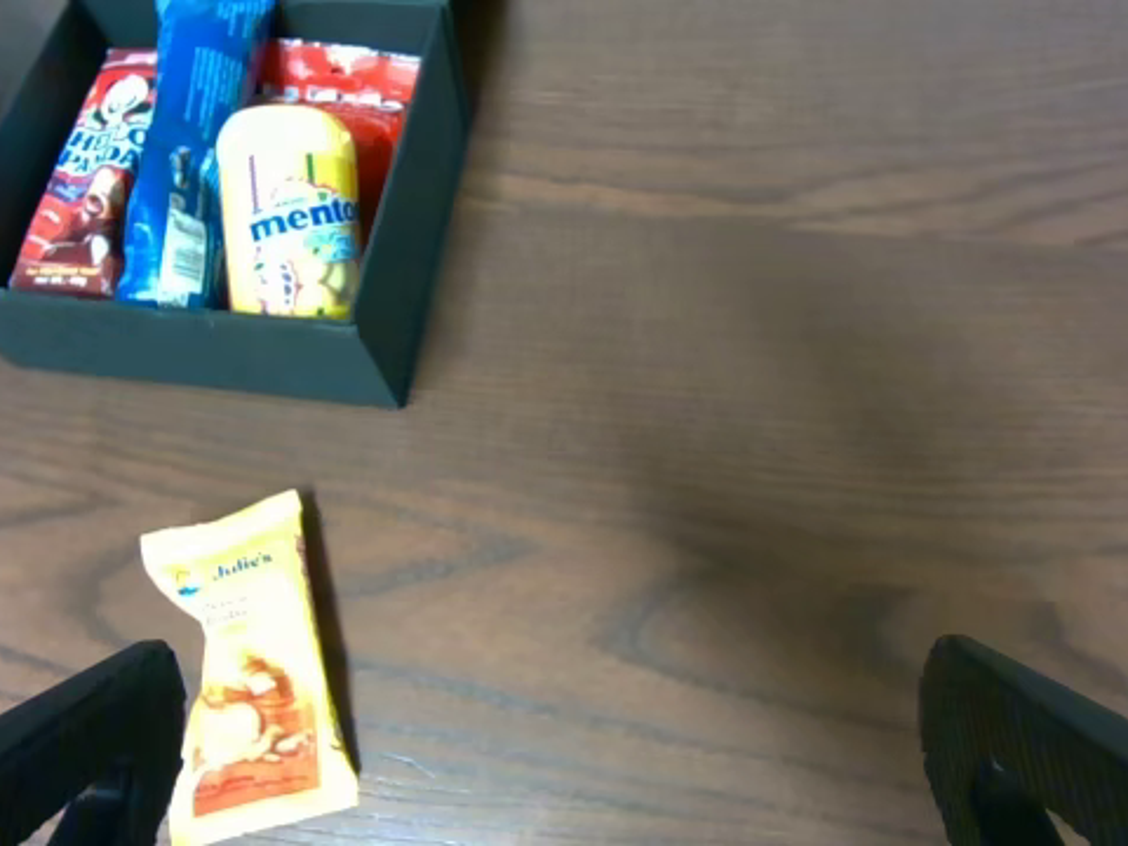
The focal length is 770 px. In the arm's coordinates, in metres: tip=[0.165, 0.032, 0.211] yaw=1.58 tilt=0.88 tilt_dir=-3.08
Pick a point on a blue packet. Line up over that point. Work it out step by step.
Blue packet: at (210, 43)
Where the gripper would land: (581, 758)
Error right in the picture: about -0.158 m
Error up in the picture: about 0.289 m
Picture right, in the arm's axes = (cos(yaw), sin(yaw)) = (cos(1.58), sin(1.58)) = (-0.009, 1.000)
Picture up, in the arm's axes = (-sin(yaw), cos(yaw)) = (-1.000, -0.009)
Move = error right * picture right + error up * picture up = -0.158 * (-0.009, 1.000) + 0.289 * (-1.000, -0.009) = (-0.288, -0.161) m
Target = tip + move = (0.165, 0.032) + (-0.288, -0.161) = (-0.123, -0.129) m
Length of the move = sqrt((-0.288)^2 + (-0.161)^2) = 0.330 m
Lined up already (within 0.02 m)? 0.330 >= 0.02, so no
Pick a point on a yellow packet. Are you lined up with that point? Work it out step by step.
Yellow packet: at (269, 774)
Where the gripper would land: (581, 758)
Error right in the picture: about -0.114 m
Error up in the picture: about -0.007 m
Picture right, in the arm's axes = (cos(yaw), sin(yaw)) = (cos(1.58), sin(1.58)) = (-0.009, 1.000)
Picture up, in the arm's axes = (-sin(yaw), cos(yaw)) = (-1.000, -0.009)
Move = error right * picture right + error up * picture up = -0.114 * (-0.009, 1.000) + (-0.007) * (-1.000, -0.009) = (0.008, -0.114) m
Target = tip + move = (0.165, 0.032) + (0.008, -0.114) = (0.173, -0.082) m
Length of the move = sqrt(0.008^2 + (-0.114)^2) = 0.114 m
Lined up (within 0.02 m)? 0.114 >= 0.02, so no
